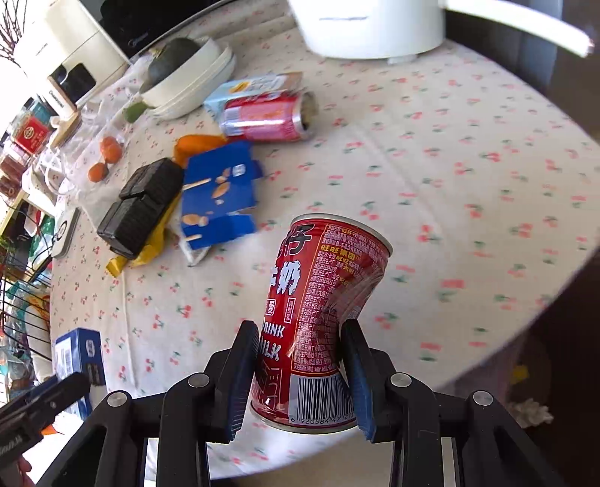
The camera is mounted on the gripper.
Prompt: Estimate the distance from the camera to the spot at pixel (x=287, y=248). Roughly is fine. Use a full sentence.
Response: Looking through the camera, the spot at pixel (x=287, y=248) is about 4 inches away.

Prompt: How far off is the spot at pixel (x=144, y=333) from whoever took this picture? Roughly is fine. Use a full sentence.
Response: The spot at pixel (x=144, y=333) is at a depth of 8 inches.

Prompt: Let me check the distance from the spot at pixel (x=249, y=385) to the spot at pixel (x=144, y=333). Roughly is fine. Use a full sentence.
Response: In the real scene, the spot at pixel (x=249, y=385) and the spot at pixel (x=144, y=333) are separated by 7 inches, point to point.

Prompt: Say which is more distant from the camera: the spot at pixel (x=249, y=385) or the spot at pixel (x=229, y=49). Use a full sentence.
Response: Given the spot at pixel (x=249, y=385) and the spot at pixel (x=229, y=49), the farther one from the lens is the spot at pixel (x=229, y=49).

Prompt: Let me know the depth of the spot at pixel (x=255, y=238). Roughly is fine. Use a full sentence.
Response: The distance between the camera and the spot at pixel (x=255, y=238) comes out to 8 inches.

Prompt: Which sits further from the lens, the spot at pixel (x=243, y=103) or the spot at pixel (x=399, y=159)? Use a full sentence.
Response: Between the spot at pixel (x=399, y=159) and the spot at pixel (x=243, y=103), the more distant from the lens is the spot at pixel (x=243, y=103).

Prompt: In three-dimensional space, how far apart are the spot at pixel (x=229, y=49) and the spot at pixel (x=287, y=248)? Roughly is fine. Use a full sentence.
Response: The distance separating the spot at pixel (x=229, y=49) and the spot at pixel (x=287, y=248) is roughly 17 inches.

